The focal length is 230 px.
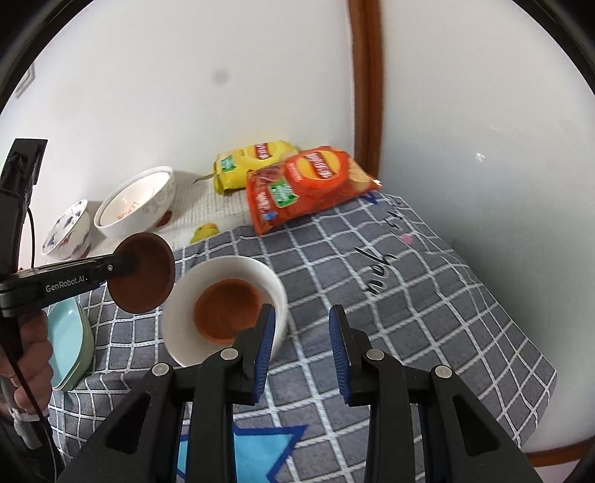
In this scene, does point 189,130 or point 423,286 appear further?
point 189,130

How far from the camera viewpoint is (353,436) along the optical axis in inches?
5.87

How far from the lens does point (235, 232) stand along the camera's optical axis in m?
0.323

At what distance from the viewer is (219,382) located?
0.061 metres

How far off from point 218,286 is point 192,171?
371 millimetres

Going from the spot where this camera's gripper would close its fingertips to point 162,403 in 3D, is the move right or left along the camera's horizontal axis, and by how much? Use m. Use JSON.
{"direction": "left", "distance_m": 0.043}

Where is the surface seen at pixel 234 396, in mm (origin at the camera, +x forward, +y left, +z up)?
(63, 23, -48)

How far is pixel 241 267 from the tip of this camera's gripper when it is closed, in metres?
0.118

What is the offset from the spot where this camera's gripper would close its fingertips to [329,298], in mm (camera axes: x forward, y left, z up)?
(111, -28, -11)

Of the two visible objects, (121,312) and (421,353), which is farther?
(121,312)

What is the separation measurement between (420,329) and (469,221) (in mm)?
245

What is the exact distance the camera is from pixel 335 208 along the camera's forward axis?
0.353 metres

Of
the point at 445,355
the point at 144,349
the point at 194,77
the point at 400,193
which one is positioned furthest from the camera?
the point at 400,193

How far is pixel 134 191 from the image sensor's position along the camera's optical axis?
40.6 centimetres

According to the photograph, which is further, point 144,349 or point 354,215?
point 354,215

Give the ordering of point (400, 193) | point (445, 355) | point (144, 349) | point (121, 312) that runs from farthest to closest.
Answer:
point (400, 193), point (121, 312), point (144, 349), point (445, 355)

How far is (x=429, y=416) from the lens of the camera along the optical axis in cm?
5.1

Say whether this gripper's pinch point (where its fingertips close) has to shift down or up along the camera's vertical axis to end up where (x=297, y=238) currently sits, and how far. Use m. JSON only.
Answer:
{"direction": "up", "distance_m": 0.057}

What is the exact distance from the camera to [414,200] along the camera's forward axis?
0.458m

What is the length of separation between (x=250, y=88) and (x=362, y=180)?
0.315 metres

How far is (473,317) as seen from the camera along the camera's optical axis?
20.1cm

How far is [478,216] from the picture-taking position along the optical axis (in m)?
0.297

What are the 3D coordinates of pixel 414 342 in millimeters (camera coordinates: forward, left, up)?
(201, -113, -91)

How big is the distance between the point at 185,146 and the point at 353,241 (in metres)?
0.415

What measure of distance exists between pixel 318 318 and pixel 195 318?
0.413ft

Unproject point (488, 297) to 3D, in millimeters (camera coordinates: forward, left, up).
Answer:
(245, -267, -64)

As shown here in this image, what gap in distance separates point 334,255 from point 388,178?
360 millimetres
